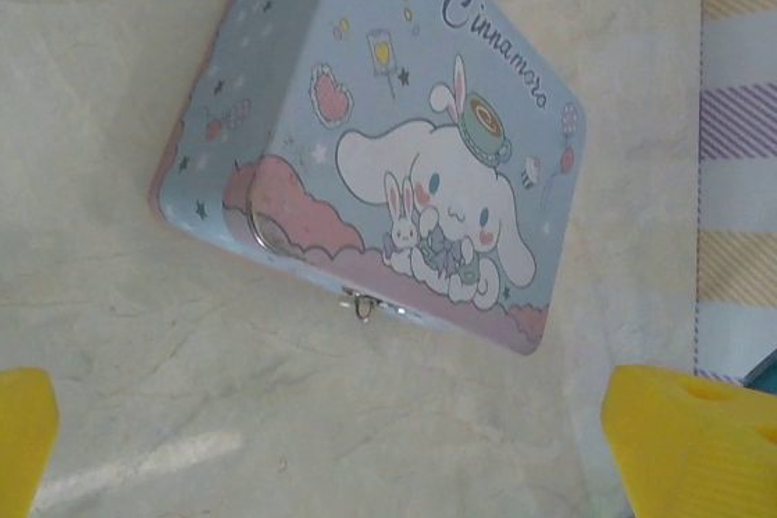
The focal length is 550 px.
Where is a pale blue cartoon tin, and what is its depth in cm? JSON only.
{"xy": [377, 142], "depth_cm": 18.0}
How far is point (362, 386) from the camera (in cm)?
28.0
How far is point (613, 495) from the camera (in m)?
0.481
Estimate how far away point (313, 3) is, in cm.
16.6
